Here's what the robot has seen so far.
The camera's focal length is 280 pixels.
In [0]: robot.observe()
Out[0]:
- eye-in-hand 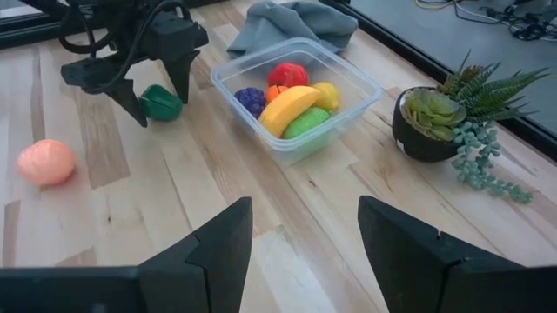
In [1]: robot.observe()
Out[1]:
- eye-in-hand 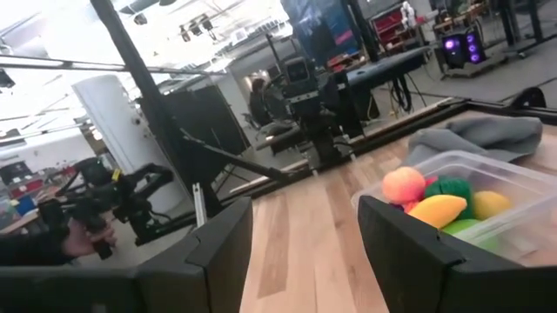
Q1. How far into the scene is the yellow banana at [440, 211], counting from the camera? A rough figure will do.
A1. Its depth is about 293 mm.

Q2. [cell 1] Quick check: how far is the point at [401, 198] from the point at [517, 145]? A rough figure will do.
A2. Roughly 228 mm in a straight line.

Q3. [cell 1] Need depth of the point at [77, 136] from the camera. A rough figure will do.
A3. Looks like 4331 mm.

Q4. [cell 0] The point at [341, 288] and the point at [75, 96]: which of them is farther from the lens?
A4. The point at [75, 96] is deeper.

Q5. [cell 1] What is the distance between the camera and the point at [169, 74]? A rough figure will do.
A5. 4704 mm or so.

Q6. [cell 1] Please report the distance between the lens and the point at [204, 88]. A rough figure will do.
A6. Its depth is about 5026 mm.

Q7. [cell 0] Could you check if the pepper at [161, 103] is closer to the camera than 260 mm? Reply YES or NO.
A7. NO

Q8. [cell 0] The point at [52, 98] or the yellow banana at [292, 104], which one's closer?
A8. The closer one is the yellow banana at [292, 104].

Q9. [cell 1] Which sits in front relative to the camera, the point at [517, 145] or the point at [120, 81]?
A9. The point at [517, 145] is closest.

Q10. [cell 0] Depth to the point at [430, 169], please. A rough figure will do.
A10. That's 359 mm.

